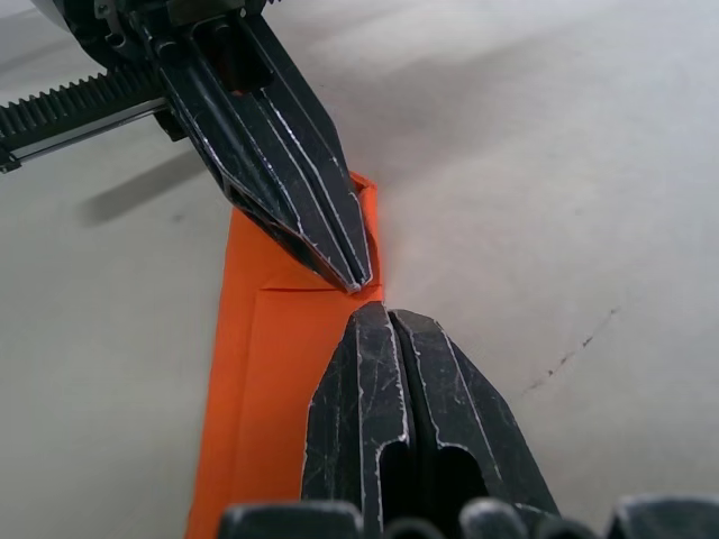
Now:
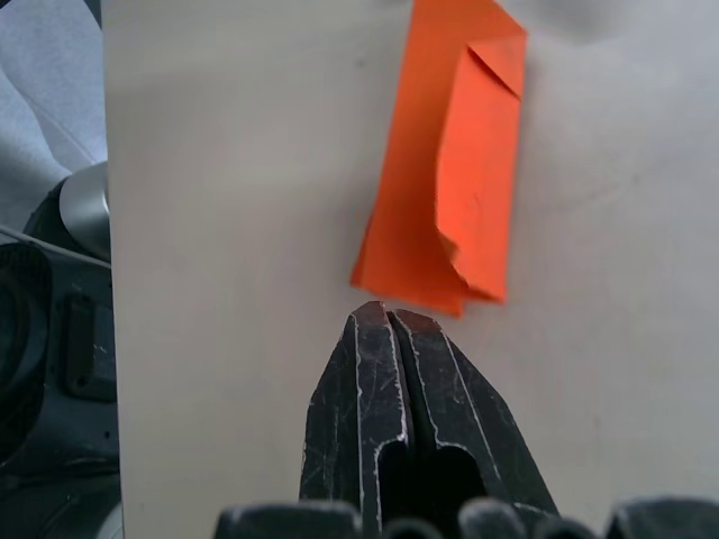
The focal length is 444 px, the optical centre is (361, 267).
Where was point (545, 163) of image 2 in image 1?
hidden
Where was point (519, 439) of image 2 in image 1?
on the gripper
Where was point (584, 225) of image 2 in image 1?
hidden
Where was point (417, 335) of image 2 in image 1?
on the gripper
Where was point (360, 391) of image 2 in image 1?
on the gripper
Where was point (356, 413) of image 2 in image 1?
on the gripper
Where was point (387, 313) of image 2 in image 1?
on the gripper
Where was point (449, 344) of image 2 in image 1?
on the gripper
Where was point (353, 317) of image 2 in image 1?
on the gripper
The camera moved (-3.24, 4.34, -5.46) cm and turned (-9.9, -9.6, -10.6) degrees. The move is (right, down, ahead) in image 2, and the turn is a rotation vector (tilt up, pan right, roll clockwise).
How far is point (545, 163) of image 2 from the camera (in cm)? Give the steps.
Same point in image 1: hidden, so can't triangulate
Depth ≈ 14.9 cm
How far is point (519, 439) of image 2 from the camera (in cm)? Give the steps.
Same point in image 1: it moves with the camera, so can't triangulate
Depth ≈ 6.0 cm
